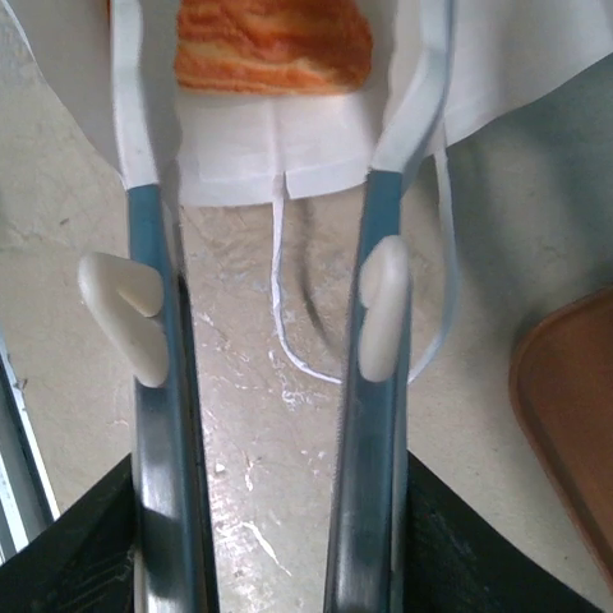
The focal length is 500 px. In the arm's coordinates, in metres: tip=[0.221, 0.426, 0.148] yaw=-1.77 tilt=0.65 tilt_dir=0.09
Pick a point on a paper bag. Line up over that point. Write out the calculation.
Paper bag: at (235, 141)
Spot straight below the gripper: (333, 413)
Offset right in the picture ≈ -0.041 m
Offset up in the picture ≈ 0.125 m
Picture right, in the arm's axes = (cos(yaw), sin(yaw)) = (cos(-1.77), sin(-1.77)) = (-0.198, -0.980)
Picture up, in the arm's axes = (-sin(yaw), cos(yaw)) = (0.980, -0.198)
Move = offset right * picture right + offset up * picture up = -0.041 * (-0.198, -0.980) + 0.125 * (0.980, -0.198) = (0.131, 0.015) m
New position = tip + move = (0.221, 0.426) + (0.131, 0.015) = (0.352, 0.441) m
Length of the move = sqrt(0.131^2 + 0.015^2) = 0.132 m
Lined up before moving (within 0.02 m)? 0.132 >= 0.02, so no
